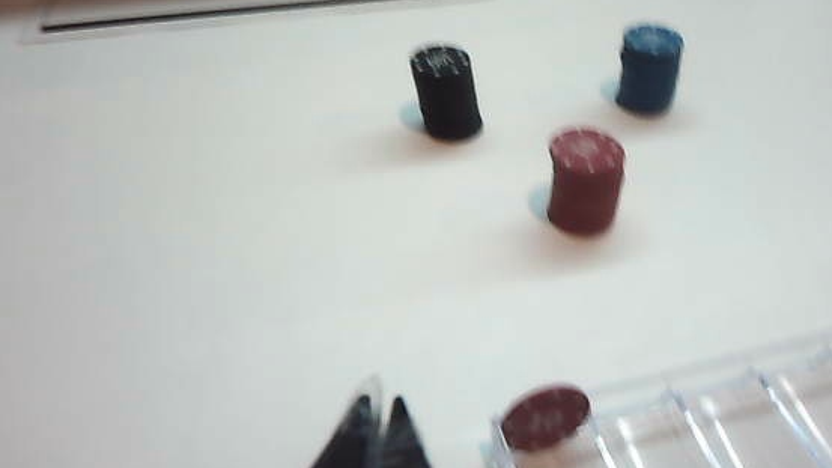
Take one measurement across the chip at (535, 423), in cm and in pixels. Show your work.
Physical span ≈ 3.7 cm
Edge pixels: (505, 439), (587, 398)
Span in pixels = √((587 - 505)² + (439 - 398)²) = 92 px
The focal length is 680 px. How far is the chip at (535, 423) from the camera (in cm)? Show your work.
Distance from the camera = focal length · physical span / span in pixels = 680 · 3.7 / 92 = 27.3 cm
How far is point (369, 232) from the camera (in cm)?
39.0
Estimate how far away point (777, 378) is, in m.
0.317
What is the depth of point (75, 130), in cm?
46.5
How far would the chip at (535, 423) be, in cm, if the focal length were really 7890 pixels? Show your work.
Distance from the camera = focal length · physical span / span in pixels = 7890 · 3.7 / 92 = 317.3 cm
